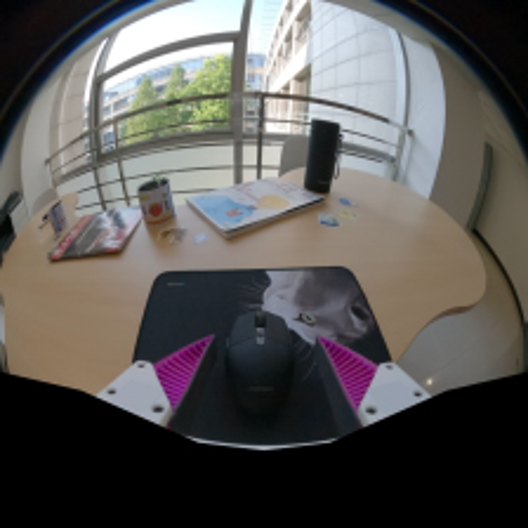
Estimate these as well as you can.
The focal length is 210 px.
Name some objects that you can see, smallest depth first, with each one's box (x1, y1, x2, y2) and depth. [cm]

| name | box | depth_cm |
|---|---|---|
| black computer mouse | [226, 311, 295, 415] | 16.1 |
| black mouse pad | [134, 266, 391, 446] | 24.2 |
| white mug | [139, 179, 174, 224] | 35.0 |
| black cylindrical speaker | [304, 120, 339, 193] | 44.2 |
| gray chair | [278, 134, 309, 177] | 110.2 |

